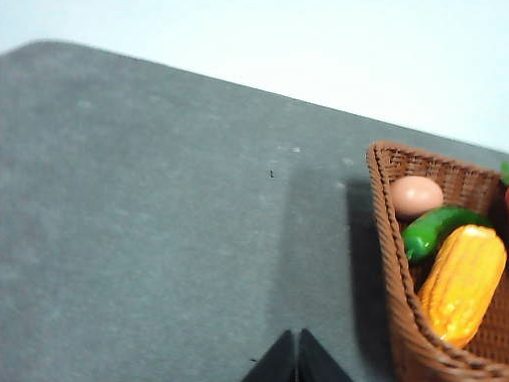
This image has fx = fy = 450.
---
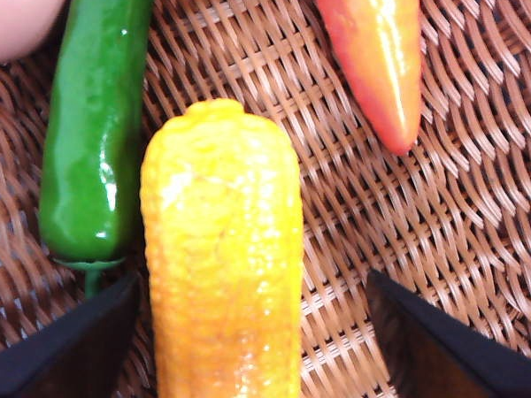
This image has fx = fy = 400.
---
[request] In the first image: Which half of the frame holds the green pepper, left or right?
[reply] right
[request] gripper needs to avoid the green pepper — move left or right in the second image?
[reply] right
